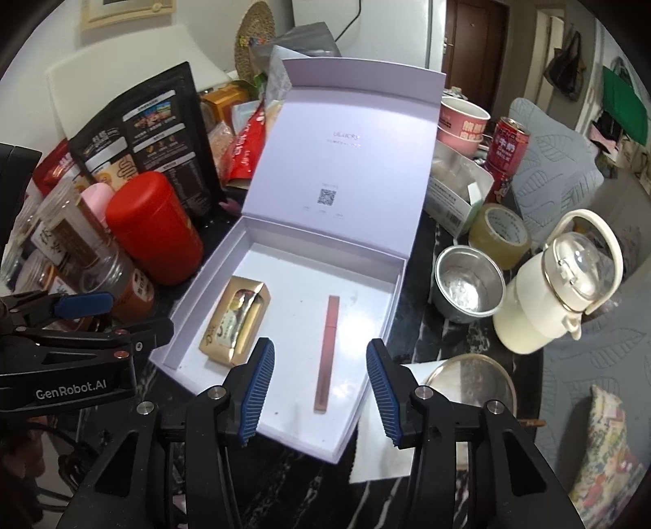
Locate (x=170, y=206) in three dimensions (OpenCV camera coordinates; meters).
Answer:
(-0.185, -0.088, 0.262)

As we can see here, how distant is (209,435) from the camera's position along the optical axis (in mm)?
55

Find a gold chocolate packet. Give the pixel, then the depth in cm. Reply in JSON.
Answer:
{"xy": [236, 320], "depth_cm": 25.7}

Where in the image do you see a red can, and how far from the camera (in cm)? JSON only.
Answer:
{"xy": [507, 155], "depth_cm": 28.8}

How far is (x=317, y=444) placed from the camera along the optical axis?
0.21 meters

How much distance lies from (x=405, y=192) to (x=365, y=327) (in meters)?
0.16

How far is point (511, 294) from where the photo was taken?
22.5 cm

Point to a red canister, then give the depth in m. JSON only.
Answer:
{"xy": [153, 226], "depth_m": 0.248}

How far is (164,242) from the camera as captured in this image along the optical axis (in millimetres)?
273

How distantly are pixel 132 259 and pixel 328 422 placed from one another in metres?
0.32

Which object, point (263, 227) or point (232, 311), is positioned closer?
point (232, 311)

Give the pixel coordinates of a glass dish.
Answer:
(468, 387)

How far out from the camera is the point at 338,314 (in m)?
0.29

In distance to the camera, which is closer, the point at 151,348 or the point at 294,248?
the point at 151,348

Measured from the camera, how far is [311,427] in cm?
22.6

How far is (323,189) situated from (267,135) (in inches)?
5.00

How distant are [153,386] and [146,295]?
12.7 cm

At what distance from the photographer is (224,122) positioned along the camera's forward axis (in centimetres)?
41.0

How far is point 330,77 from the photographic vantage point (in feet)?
0.88

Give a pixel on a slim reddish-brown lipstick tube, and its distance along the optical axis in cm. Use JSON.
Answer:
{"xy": [326, 352], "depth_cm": 26.6}

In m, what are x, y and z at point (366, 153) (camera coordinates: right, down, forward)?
(0.056, -0.149, 0.274)

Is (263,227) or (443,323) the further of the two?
(263,227)

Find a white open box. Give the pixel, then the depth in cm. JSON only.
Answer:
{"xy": [191, 301], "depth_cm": 26.9}
